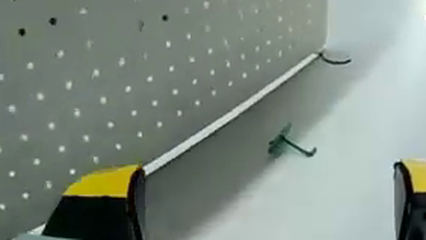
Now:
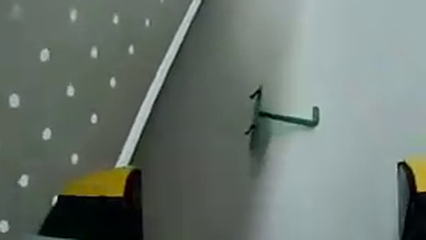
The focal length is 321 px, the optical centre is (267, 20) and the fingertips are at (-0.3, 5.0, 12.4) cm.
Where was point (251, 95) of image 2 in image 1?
[282, 128]
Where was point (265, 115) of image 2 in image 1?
[286, 141]
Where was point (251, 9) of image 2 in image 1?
[308, 95]
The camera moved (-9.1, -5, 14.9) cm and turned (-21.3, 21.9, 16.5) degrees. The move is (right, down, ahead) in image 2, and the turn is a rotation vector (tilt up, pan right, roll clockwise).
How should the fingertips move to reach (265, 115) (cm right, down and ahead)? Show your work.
Same point in image 1: (286, 141)
Lens distortion: small
Corrected for the turn = (286, 141) rotated by (21.3, -21.9, -16.5) degrees = (179, 26)
Disparity in y = 26 − 115 = -89 px
Pixels from centre = 26 − 20 = 6 px
Depth = (focal length × move down − pixels from centre × move ahead) ÷ disparity = (321 × (-5) − 6 × 14.9) ÷ (-89) = (-1605 − 89.4) ÷ (-89) = -1694.4 ÷ (-89) = 19.0 cm
Right of the camera ≈ -0.1 cm
Down from the camera ≈ 5.8 cm
Offset = (right, down, depth) − fingertips = (-0.1, 5.8, 19.0) − (-0.3, 5.0, 12.4) = (0.2, 0.8, 6.6) cm
Between the fingers? no
